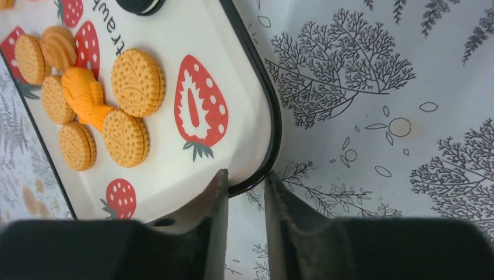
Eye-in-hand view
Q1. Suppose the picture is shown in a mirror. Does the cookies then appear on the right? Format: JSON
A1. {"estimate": "yes"}

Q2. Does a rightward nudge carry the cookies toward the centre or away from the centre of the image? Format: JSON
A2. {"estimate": "toward the centre"}

